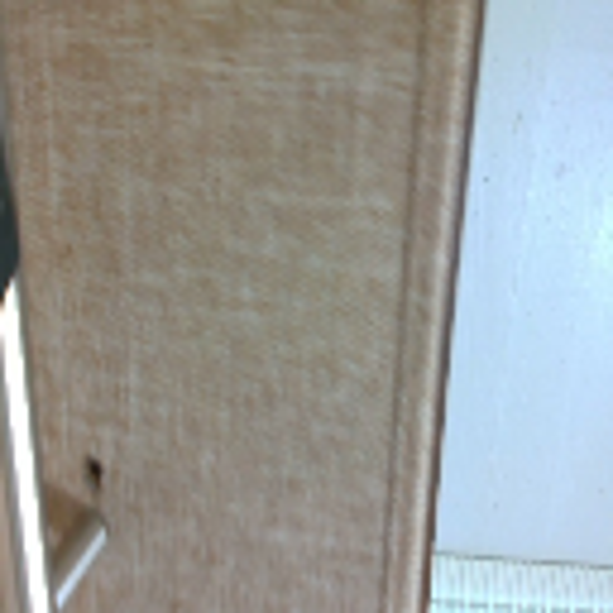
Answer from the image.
viewer distance to the spot at pixel (510,361) ... 558 millimetres
the spot at pixel (495,380) depth (from camera) ... 564 millimetres
distance between the spot at pixel (557,380) and the spot at pixel (510,361) ... 47 millimetres
the spot at pixel (495,318) distance from viewpoint ... 546 millimetres
the spot at pixel (514,304) range from camera ... 541 millimetres
